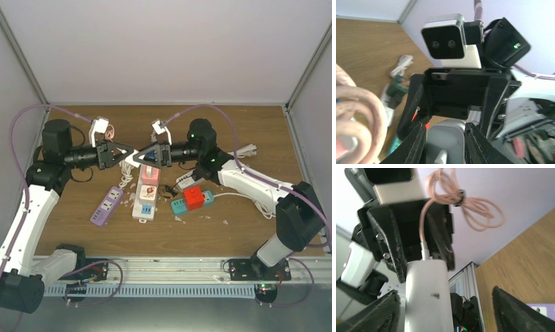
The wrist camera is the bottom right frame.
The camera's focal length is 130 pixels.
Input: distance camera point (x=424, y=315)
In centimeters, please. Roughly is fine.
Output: Depth: 8 cm.
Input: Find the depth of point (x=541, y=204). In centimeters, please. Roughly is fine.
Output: That's 53 cm.
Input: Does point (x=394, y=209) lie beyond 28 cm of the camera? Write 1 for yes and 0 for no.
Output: 0
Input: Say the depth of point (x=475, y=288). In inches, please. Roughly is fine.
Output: Point (x=475, y=288) sits about 23 in away.
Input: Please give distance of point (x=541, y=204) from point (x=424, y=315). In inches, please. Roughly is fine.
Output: Just about 25 in.
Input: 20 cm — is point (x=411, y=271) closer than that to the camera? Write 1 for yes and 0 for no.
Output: 1
